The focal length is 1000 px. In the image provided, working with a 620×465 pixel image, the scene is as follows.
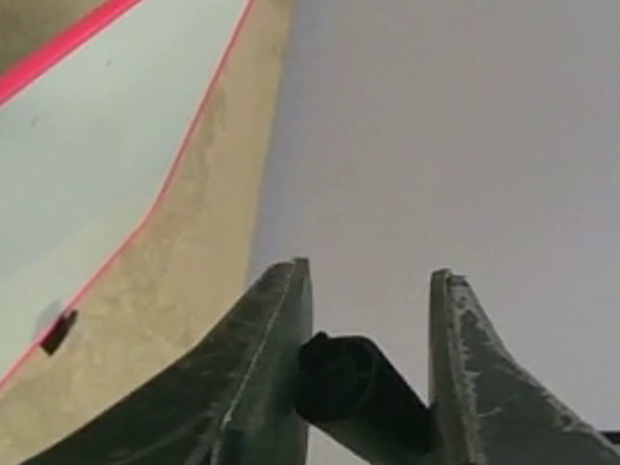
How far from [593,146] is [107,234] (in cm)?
45.8

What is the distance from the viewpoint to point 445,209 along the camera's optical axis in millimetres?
892

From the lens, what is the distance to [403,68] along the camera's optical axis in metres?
0.936

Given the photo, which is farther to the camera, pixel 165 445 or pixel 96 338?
pixel 96 338

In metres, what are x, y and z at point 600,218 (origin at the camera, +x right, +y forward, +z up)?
(0.253, 0.845, 0.012)

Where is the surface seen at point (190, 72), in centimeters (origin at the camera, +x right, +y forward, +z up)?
(-6.3, 53.9, 8.7)

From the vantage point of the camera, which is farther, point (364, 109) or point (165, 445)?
point (364, 109)

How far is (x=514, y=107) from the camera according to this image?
0.891 metres

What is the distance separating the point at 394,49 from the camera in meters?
0.943

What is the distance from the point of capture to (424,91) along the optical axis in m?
0.924

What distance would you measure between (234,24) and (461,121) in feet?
1.274

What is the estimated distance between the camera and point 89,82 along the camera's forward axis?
0.378 metres

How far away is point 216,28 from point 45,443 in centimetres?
29.4

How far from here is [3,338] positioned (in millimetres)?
509

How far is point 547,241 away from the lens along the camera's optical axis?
85.6 cm

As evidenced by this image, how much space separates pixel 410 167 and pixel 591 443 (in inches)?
32.72

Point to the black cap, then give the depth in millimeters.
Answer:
[352,380], 130 millimeters

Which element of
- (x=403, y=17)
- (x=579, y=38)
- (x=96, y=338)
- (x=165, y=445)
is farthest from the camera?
(x=403, y=17)
